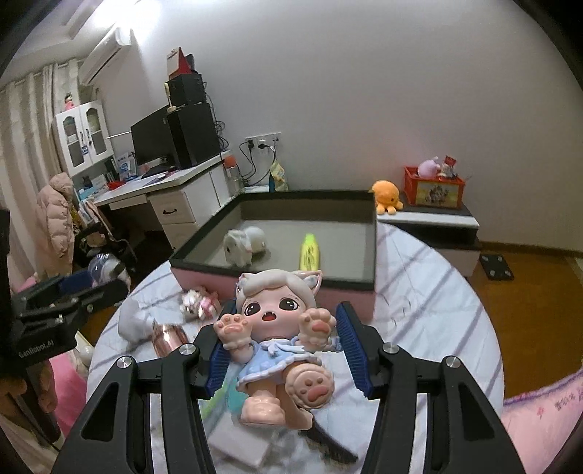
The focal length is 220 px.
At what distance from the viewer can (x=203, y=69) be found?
1047mm

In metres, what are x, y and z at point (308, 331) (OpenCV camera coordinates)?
(0.009, 0.032, 0.085)

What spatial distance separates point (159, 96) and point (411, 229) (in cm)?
195.9

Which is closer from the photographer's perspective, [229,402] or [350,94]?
[229,402]

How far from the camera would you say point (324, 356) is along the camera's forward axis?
8.14 inches

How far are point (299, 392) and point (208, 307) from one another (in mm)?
226

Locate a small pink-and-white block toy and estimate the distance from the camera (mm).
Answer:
[199,303], 270 mm

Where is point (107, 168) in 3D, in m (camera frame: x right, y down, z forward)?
(-1.944, -0.888, 1.734)

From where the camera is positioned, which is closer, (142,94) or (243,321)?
(243,321)

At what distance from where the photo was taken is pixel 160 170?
1.358 m

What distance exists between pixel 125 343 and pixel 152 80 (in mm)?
1917

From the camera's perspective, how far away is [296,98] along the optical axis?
1.071 meters

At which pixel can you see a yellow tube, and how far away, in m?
[310, 252], 0.320 m

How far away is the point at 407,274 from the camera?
271 millimetres

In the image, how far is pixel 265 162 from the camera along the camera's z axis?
135.0 cm

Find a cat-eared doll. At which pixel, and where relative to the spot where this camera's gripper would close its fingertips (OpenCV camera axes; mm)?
(281, 328), offset (-4, -4, -40)

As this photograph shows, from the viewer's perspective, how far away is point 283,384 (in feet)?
0.246

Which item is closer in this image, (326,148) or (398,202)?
(398,202)

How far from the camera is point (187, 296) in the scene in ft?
0.904

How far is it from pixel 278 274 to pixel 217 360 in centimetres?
4.9
